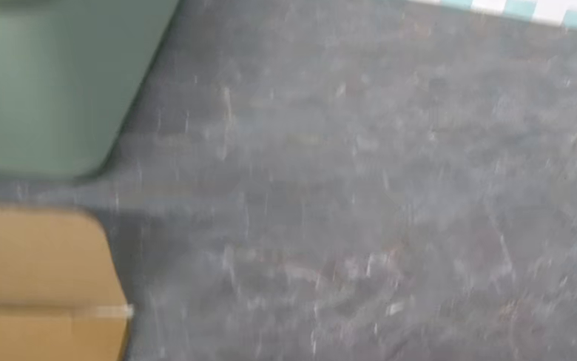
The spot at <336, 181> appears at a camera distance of 11.1in.
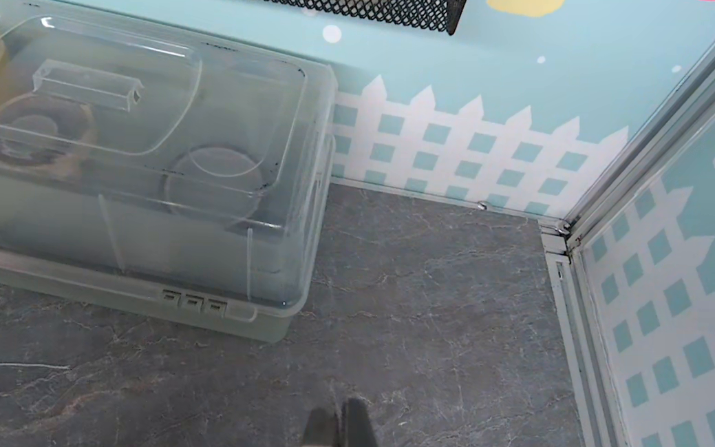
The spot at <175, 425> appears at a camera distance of 17.7in.
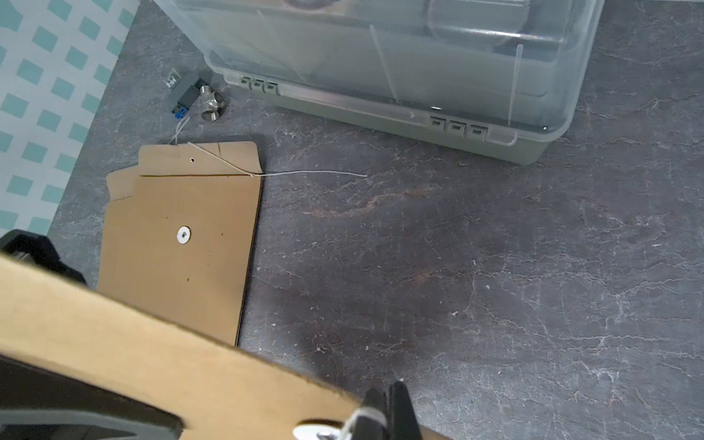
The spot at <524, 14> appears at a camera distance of 8.7in.
